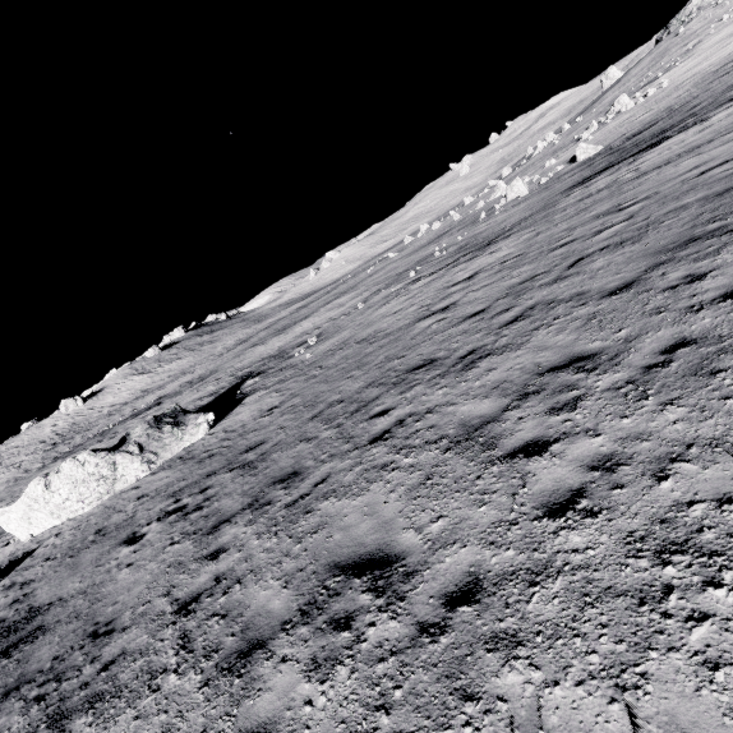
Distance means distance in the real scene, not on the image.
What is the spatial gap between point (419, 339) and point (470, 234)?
20.1 m

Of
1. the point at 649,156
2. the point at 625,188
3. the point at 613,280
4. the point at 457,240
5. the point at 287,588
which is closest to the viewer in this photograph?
the point at 287,588

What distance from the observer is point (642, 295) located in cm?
693

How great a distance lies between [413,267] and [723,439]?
28419 millimetres

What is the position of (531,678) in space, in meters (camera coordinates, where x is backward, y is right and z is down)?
(-3.01, 1.18, 2.22)

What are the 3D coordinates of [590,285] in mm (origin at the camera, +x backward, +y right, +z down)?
(-8572, 4654, -1702)

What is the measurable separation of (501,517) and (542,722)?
6.06 ft

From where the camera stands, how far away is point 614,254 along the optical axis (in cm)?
937

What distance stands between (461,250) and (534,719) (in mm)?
24073

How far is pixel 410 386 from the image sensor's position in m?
9.33

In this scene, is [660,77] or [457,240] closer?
[457,240]

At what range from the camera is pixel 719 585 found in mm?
2875

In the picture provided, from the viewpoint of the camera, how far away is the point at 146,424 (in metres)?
19.3

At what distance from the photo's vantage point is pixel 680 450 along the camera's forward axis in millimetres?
3948

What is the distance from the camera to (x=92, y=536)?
43.4 feet

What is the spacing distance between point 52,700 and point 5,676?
2.71 metres

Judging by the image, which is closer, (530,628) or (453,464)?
(530,628)

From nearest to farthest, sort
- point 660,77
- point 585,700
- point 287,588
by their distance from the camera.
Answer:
point 585,700, point 287,588, point 660,77

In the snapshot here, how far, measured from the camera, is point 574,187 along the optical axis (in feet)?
73.1

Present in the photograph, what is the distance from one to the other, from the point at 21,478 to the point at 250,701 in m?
58.0

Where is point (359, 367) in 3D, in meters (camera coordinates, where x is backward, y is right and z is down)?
(-13.73, -0.25, 0.00)

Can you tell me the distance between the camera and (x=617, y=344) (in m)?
6.09

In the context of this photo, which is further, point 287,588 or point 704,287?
point 704,287
